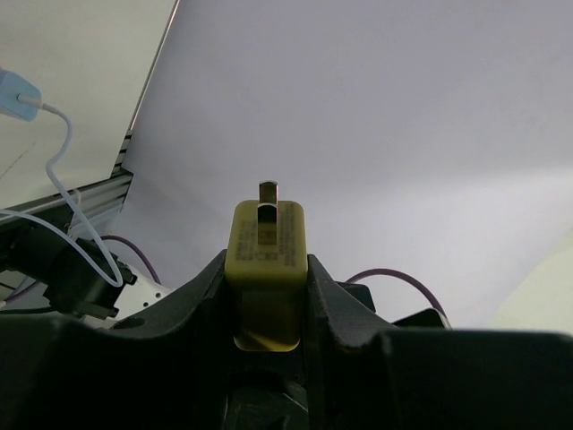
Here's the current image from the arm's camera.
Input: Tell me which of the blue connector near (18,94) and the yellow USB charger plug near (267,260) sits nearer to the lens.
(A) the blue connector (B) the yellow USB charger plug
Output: B
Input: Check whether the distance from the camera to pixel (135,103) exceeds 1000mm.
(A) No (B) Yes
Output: A
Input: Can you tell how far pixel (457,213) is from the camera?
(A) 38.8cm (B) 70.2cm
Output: B
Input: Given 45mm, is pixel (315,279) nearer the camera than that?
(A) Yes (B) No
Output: B
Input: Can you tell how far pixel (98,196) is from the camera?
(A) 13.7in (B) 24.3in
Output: B
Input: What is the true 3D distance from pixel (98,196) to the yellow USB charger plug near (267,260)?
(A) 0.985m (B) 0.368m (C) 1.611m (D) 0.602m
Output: D
